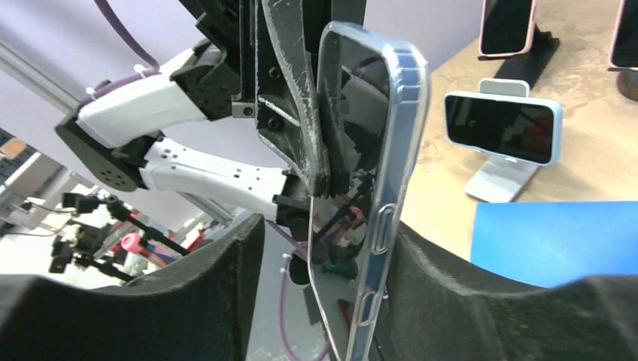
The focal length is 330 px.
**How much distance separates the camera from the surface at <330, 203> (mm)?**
roughly 158 millimetres

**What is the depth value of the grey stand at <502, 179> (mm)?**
roughly 434 millimetres

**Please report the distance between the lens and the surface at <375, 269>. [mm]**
roughly 118 millimetres

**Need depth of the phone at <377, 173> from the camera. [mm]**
roughly 101 millimetres

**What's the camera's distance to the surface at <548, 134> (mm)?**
roughly 344 millimetres

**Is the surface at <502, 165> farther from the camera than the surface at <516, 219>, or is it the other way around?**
the surface at <502, 165>

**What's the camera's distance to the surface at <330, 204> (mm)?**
roughly 158 millimetres

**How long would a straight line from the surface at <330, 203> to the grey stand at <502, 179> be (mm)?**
roughly 364 millimetres

